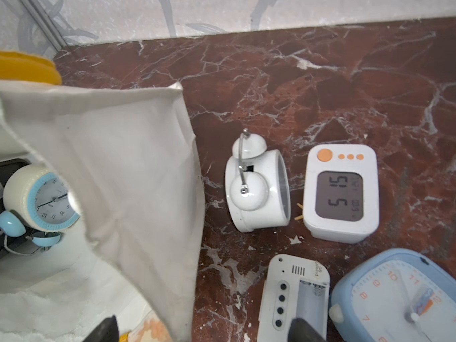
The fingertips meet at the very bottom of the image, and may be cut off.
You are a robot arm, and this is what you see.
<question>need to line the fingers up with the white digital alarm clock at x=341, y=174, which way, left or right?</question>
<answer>right</answer>
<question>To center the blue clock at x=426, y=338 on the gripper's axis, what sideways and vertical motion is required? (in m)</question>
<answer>right 0.169 meters and down 0.077 meters</answer>
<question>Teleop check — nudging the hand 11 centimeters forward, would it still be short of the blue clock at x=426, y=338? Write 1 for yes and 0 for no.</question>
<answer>0</answer>
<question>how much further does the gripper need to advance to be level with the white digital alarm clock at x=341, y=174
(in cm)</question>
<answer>about 16.6 centimeters</answer>
